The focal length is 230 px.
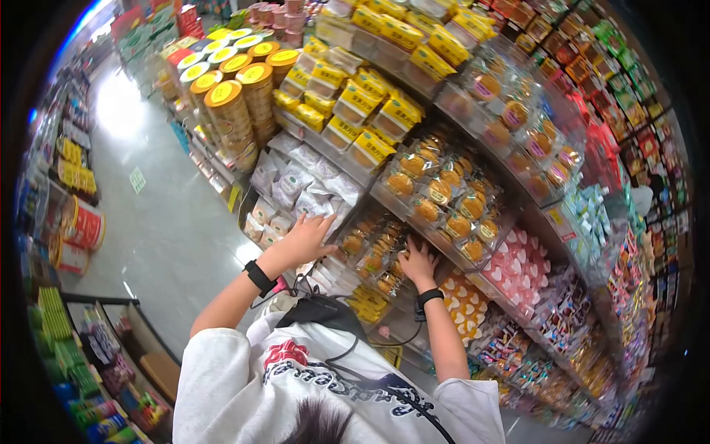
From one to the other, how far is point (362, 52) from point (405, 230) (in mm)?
488

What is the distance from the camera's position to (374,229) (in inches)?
25.64

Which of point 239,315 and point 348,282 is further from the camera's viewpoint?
point 348,282

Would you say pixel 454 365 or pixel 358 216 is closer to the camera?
pixel 454 365

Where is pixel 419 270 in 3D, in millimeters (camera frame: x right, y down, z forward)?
(141, 107, 550)

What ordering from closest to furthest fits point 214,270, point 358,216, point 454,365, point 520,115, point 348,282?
point 520,115 → point 454,365 → point 358,216 → point 348,282 → point 214,270

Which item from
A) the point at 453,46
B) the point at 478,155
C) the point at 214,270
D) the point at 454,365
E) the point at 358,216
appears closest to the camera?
the point at 453,46

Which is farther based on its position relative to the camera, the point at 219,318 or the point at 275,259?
the point at 275,259

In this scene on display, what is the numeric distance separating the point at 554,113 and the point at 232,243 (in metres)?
1.64

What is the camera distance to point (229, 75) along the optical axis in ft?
1.28

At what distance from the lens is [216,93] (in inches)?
13.09

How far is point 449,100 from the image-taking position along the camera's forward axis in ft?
1.10

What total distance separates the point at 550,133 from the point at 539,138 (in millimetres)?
64

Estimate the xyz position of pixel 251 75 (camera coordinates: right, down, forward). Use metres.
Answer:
(-0.231, -0.315, 0.354)

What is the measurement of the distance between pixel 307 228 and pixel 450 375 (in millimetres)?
400

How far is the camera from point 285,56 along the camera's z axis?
1.278 feet

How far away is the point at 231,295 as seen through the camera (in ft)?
1.00

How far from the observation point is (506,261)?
512 millimetres

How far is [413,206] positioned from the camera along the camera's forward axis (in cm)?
45.6

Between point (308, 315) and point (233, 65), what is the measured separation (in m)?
0.60

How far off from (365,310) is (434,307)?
0.37 metres

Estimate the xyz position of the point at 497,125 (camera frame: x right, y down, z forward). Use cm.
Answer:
(23.1, -17.5, 31.1)

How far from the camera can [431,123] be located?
475 millimetres
